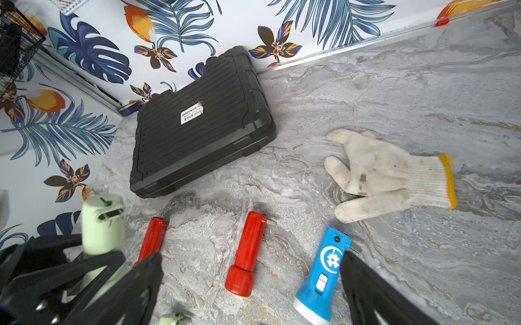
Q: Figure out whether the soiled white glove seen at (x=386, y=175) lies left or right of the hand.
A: right
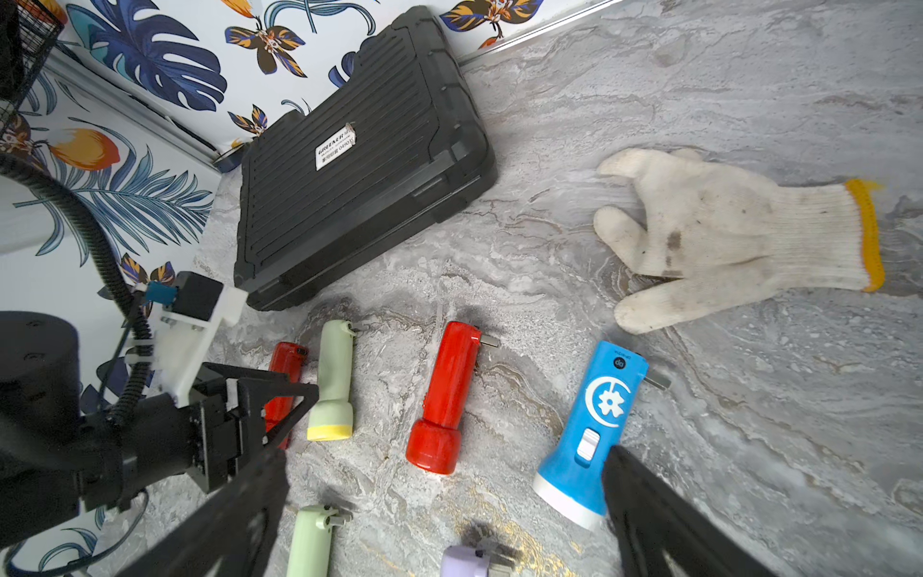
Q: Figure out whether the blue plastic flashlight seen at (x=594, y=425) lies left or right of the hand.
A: right
